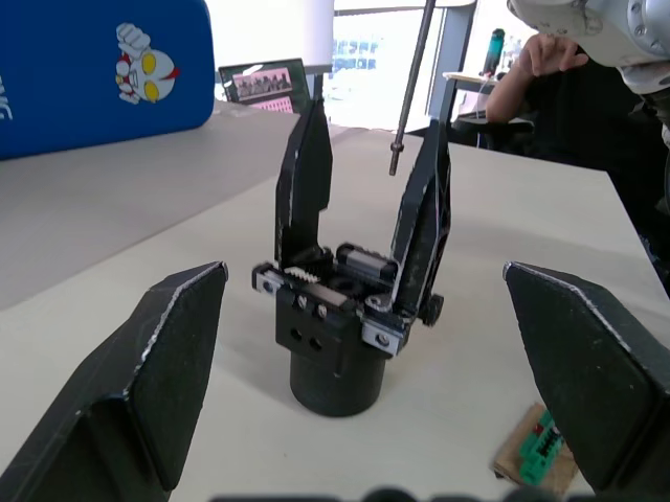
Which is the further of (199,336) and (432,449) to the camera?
(432,449)

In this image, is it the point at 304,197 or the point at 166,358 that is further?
the point at 304,197

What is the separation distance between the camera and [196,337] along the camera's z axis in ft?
0.272

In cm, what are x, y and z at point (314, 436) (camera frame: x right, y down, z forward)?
(-1.0, 8.6, 18.8)

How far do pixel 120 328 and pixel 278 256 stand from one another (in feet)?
0.399

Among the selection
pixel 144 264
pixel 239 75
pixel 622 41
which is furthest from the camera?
pixel 239 75

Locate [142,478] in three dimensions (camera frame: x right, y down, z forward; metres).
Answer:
(-0.032, 0.037, 0.066)

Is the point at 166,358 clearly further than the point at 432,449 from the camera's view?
No

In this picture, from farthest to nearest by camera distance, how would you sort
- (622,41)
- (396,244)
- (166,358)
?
(622,41), (396,244), (166,358)

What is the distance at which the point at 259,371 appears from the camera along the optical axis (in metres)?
0.220

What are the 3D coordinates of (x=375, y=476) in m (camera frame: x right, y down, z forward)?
(0.016, 0.096, 0.173)

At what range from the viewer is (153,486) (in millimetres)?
69

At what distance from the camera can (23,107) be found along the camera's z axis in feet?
1.450

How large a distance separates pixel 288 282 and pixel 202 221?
0.221m

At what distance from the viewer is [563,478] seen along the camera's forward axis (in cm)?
17.3

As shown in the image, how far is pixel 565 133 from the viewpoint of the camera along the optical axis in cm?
91.5

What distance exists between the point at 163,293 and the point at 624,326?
0.081m

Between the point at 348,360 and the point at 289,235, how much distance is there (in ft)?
0.198

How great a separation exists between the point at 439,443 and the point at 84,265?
27.1 centimetres

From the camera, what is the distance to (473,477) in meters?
0.174

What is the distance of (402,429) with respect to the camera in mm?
193

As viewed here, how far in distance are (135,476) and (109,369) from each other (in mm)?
18

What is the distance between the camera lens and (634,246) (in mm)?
381
